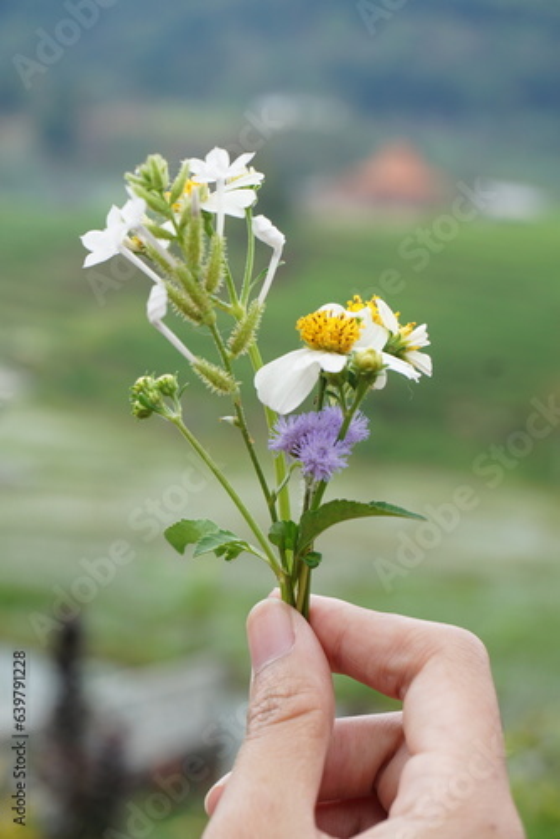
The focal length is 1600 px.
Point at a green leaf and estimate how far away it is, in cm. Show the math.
Position in the image: (344, 514)
Opposite edges: (300, 526), (421, 515)
Size in pixels = √((421 − 300)² + (526 − 515)²) = 121 px
Actual size ≈ 2.9 cm
Depth = focal length × actual size ÷ size in pixels = 1600 × 2.9 ÷ 121 = 38.3 cm
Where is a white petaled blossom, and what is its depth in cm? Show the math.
Position in the image: (326, 354)
Opposite edges: (257, 388), (384, 328)
Size in pixels = √((384 − 257)² + (388 − 328)²) = 140 px
Actual size ≈ 3.4 cm
Depth = focal length × actual size ÷ size in pixels = 1600 × 3.4 ÷ 140 = 38.9 cm
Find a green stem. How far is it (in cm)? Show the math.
Position in the image: (243, 425)
Opposite edges: (212, 324), (275, 521)
Size in pixels = √((275 − 212)² + (521 − 324)²) = 207 px
Actual size ≈ 5.0 cm
Depth = focal length × actual size ÷ size in pixels = 1600 × 5.0 ÷ 207 = 38.6 cm
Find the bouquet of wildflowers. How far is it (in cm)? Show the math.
Position in the image: (280, 383)
Opposite edges: (156, 155), (307, 611)
Size in pixels = √((307 − 156)² + (611 − 155)²) = 480 px
Actual size ≈ 11.8 cm
Depth = focal length × actual size ÷ size in pixels = 1600 × 11.8 ÷ 480 = 39.3 cm
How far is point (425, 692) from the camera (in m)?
0.392
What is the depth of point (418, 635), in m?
0.407
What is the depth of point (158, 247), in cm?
37.5
